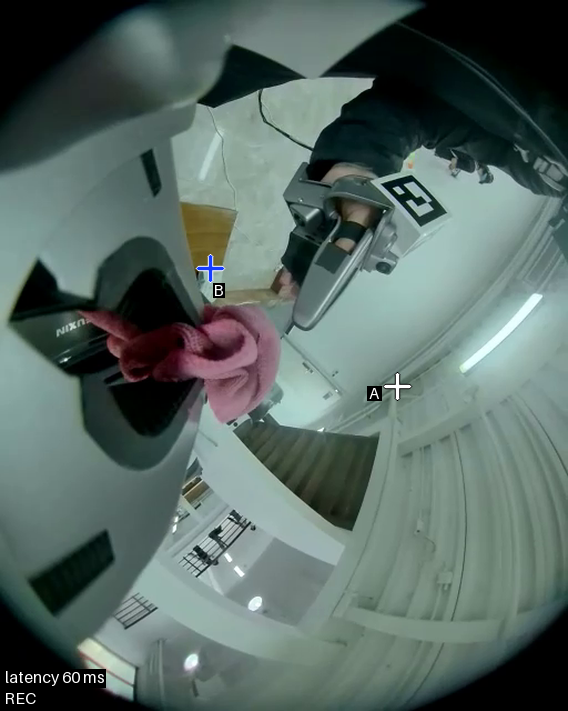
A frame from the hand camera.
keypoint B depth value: 0.69 m.
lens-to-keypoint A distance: 2.67 m.
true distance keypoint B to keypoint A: 3.22 m.
